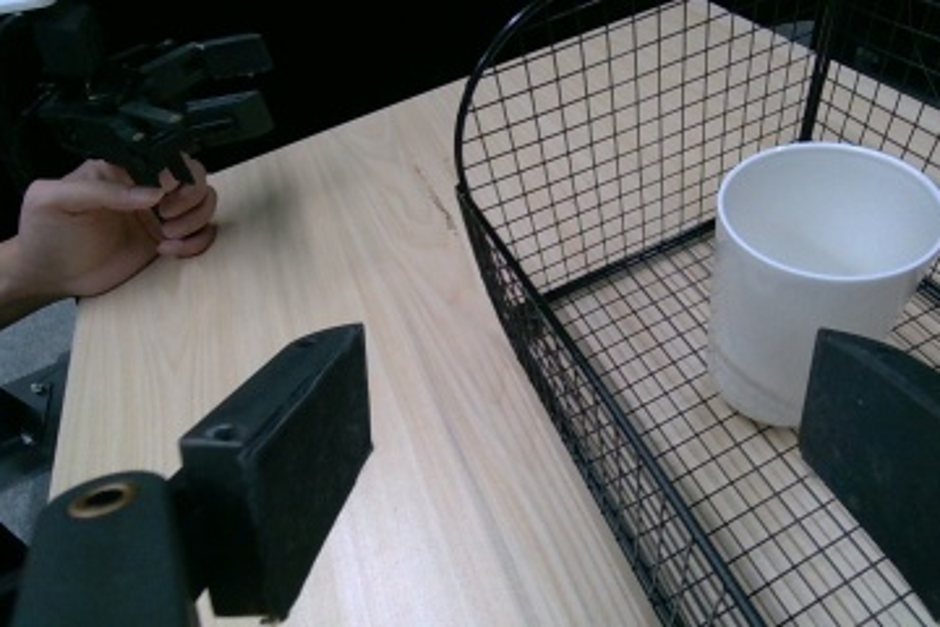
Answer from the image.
What's the real length of the white cup at (831, 228), longest dimension (millimetres)? Just the number.
114

Please determine how far apart the white cup at (831, 228) and the basket at (596, 309) are. (in millimetres) Just the number.
128

How wide do my fingers need to spread to hold the white cup at (831, 228) (millimetres)? Just the number.
69

Need to know the nearer one: the basket at (596, 309) or the white cup at (831, 228).
white cup

